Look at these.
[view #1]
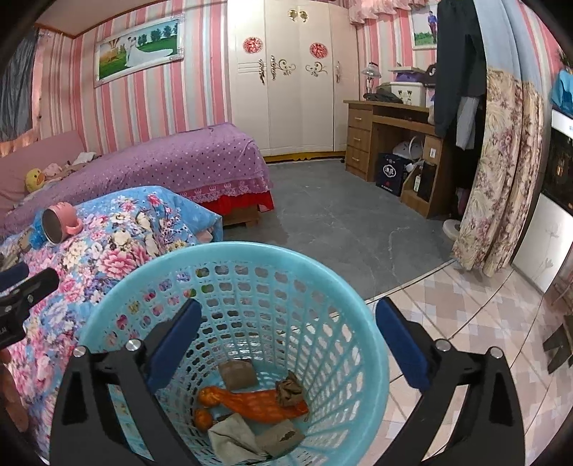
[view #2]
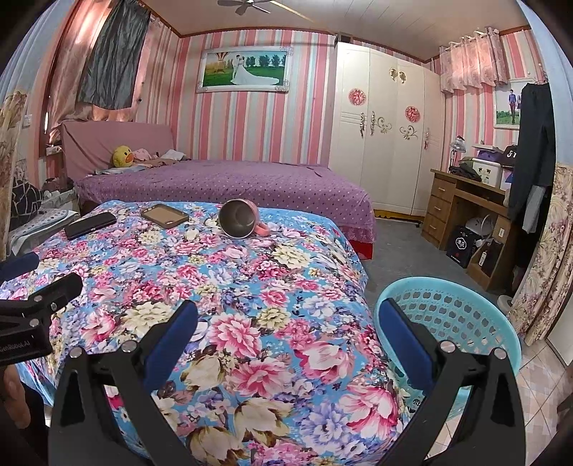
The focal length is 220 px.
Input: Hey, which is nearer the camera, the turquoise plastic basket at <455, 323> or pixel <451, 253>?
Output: the turquoise plastic basket at <455, 323>
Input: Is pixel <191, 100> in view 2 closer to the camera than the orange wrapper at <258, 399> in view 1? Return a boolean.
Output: false
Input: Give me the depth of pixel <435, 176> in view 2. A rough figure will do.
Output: 185 centimeters
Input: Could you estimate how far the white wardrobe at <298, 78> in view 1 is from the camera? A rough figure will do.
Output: 199 centimeters
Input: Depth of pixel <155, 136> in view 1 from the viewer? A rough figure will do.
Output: 229 centimeters
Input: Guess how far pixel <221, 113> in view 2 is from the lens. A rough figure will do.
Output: 266 centimeters
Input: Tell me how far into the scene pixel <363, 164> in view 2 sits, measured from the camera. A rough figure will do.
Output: 234 centimeters
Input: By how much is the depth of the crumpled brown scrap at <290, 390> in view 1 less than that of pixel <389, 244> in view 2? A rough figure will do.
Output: 154 centimeters
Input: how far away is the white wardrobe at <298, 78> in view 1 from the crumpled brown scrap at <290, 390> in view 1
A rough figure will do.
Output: 260 centimeters
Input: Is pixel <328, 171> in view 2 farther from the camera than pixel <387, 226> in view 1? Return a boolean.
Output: true
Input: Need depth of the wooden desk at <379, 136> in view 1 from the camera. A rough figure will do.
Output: 164 centimeters
